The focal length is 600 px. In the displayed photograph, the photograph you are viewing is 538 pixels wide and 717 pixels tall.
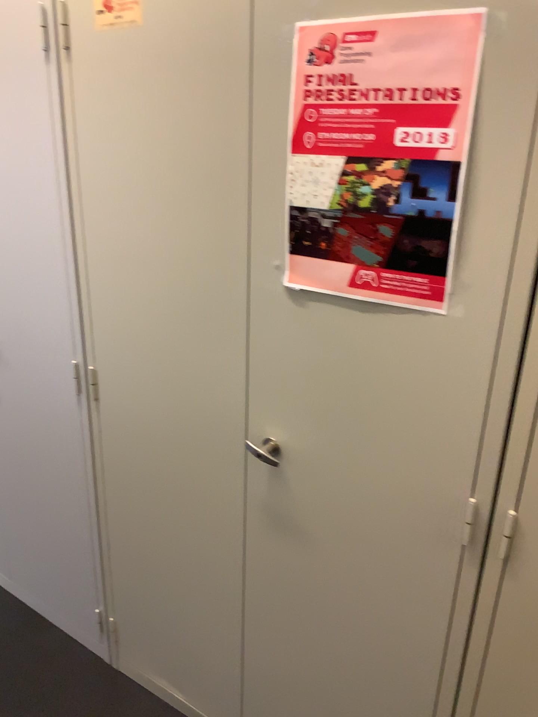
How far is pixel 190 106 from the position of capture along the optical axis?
1111 millimetres

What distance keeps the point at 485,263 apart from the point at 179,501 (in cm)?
92

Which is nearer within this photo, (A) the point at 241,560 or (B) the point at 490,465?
(B) the point at 490,465

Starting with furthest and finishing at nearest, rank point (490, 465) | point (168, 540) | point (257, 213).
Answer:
point (168, 540) → point (257, 213) → point (490, 465)

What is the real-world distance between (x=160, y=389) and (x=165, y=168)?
1.60ft

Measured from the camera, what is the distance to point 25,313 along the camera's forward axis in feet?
5.17

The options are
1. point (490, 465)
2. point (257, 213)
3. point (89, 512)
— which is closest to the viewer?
point (490, 465)

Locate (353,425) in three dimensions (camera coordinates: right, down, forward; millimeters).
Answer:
(156, 138, 1096)

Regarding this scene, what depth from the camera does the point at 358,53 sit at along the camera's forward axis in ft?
2.94

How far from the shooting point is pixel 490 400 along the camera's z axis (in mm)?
933

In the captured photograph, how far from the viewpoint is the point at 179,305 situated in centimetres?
126

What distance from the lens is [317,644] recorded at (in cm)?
131

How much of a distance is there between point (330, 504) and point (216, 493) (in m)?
0.30

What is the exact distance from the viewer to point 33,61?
1322mm

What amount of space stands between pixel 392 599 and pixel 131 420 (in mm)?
719

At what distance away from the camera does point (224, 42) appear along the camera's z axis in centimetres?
103

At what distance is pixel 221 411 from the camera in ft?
4.18

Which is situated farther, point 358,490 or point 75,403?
point 75,403

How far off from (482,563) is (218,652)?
81 centimetres

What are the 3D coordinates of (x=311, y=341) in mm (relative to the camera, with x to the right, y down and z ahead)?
(79, -16, 1099)

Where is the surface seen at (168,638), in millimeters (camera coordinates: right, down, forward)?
(-273, 787, 1633)

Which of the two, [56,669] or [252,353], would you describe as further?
[56,669]

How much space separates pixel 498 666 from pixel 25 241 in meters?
1.38
